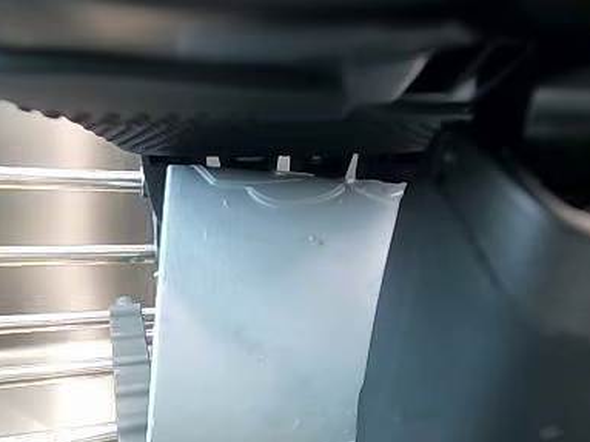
Given the spot at (127, 91) and the spot at (205, 298), return the one farther from the camera.
The spot at (205, 298) is more distant.
please estimate depth for the spot at (193, 385)
Maybe 7.6 centimeters.
please estimate depth for the spot at (253, 391)
Depth: 7.6 centimeters.
Looking at this photo, is the spot at (238, 428) or the spot at (79, 19) farther from where the picture was taken?
The spot at (238, 428) sits farther back.
What's the camera's distance to the spot at (368, 330)?
I'd estimate 7.3 centimeters.
